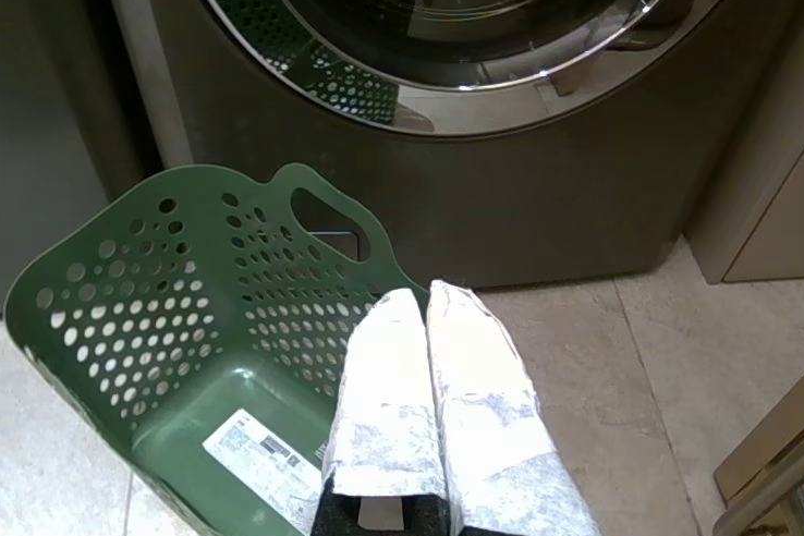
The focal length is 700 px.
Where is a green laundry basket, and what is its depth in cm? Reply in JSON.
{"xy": [185, 311], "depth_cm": 80.9}
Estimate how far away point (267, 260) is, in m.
0.743
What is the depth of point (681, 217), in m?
0.890
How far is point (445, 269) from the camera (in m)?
0.926
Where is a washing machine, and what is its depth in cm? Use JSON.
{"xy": [506, 82], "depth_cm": 67.8}
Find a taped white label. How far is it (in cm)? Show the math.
Pixel: (258, 458)
Edges: (253, 490), (290, 448)
Apparent size = sqrt((290 - 253)^2 + (490 - 448)^2) = 56 px
Actual size: about 6.6 cm
Depth = focal length * actual size / apparent size = 700 * 6.6 / 56 = 82.5 cm
